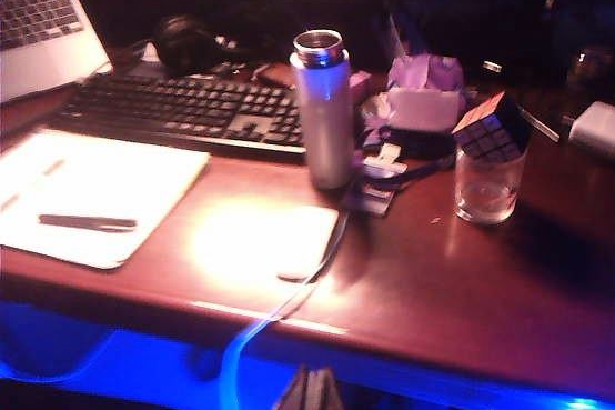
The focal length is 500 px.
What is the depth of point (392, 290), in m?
0.535
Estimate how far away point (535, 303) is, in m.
0.515
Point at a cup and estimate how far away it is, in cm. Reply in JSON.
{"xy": [486, 185], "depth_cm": 57.3}
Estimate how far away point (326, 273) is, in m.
0.557
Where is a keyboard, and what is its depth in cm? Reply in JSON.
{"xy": [215, 115], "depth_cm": 78.1}
